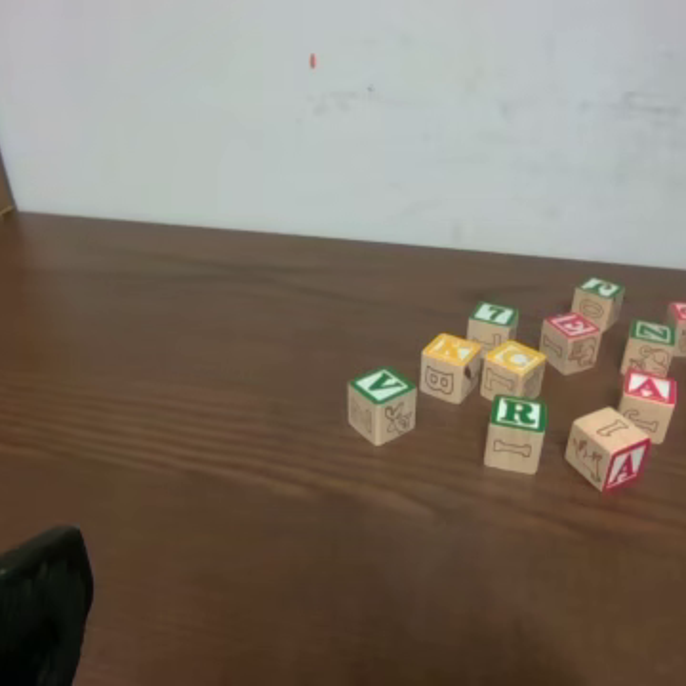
Measured from the camera, the yellow-faced cube at pixel (450, 361) is 15.3 inches away.
The real width of the yellow-faced cube at pixel (450, 361) is roughly 1.5 inches.
